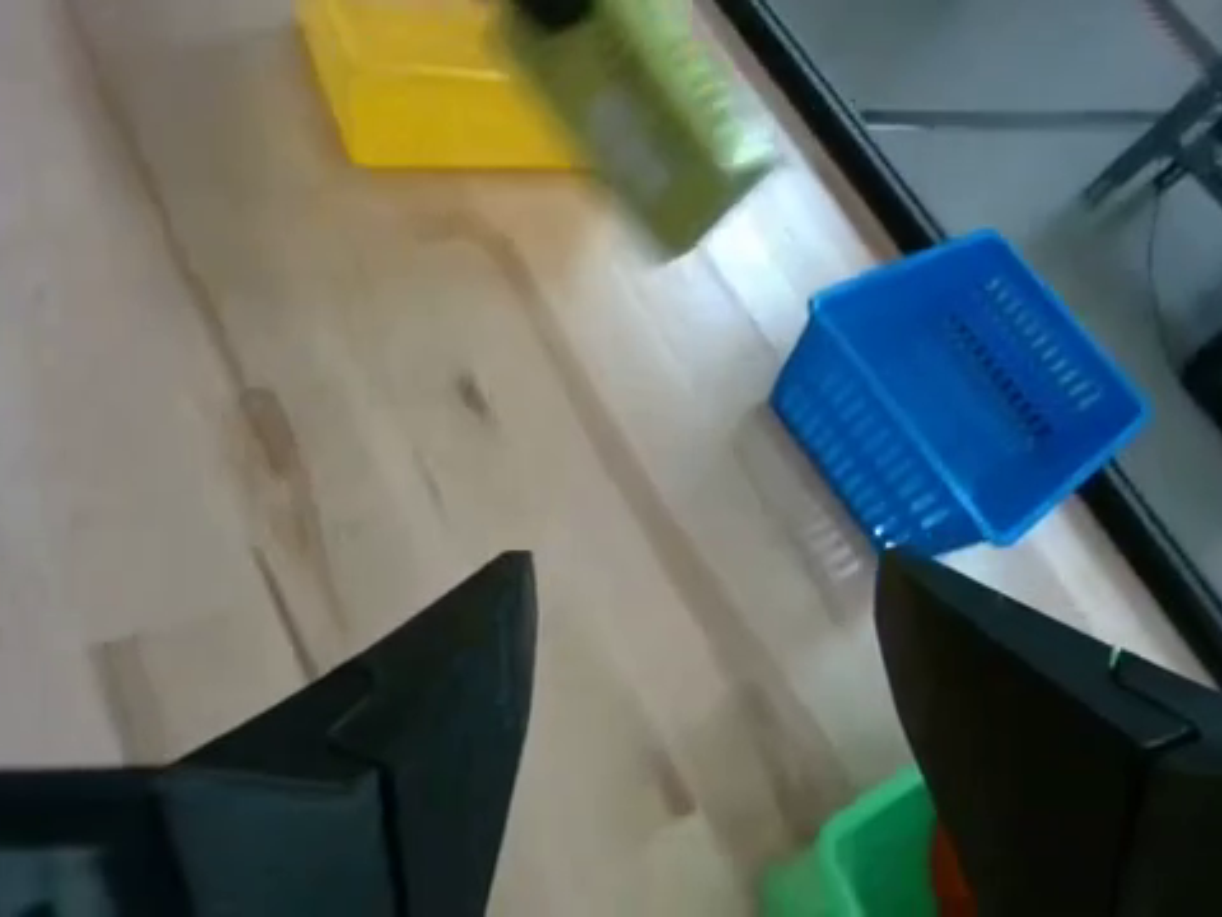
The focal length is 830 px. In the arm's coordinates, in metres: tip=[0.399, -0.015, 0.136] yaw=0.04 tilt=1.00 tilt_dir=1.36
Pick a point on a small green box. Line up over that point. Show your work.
Small green box: pixel (887, 867)
Where the gripper would land: (485, 808)
Offset right in the image ≈ 0.132 m
Offset up in the image ≈ -0.007 m
Image right, in the arm's axes = (cos(yaw), sin(yaw)) = (cos(0.04), sin(0.04)) = (0.999, 0.040)
Image up, in the arm's axes = (-sin(yaw), cos(yaw)) = (-0.040, 0.999)
Move = offset right × image right + offset up × image up = 0.132 × (0.999, 0.040) + (-0.007) × (-0.040, 0.999) = (0.132, -0.002) m
New position = tip + move = (0.399, -0.015) + (0.132, -0.002) = (0.531, -0.017) m
Distance to move = √(0.132² + (-0.002)²) = 0.132 m
Already lined up (within 0.02 m)? 0.132 ≥ 0.02, so no
